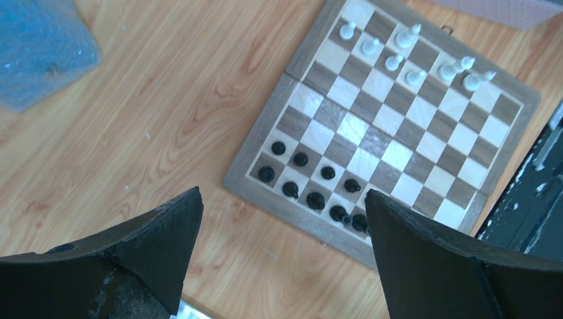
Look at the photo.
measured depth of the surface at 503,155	347 millimeters
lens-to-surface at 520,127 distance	349 millimeters
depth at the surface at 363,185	331 millimeters
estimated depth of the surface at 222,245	341 millimeters
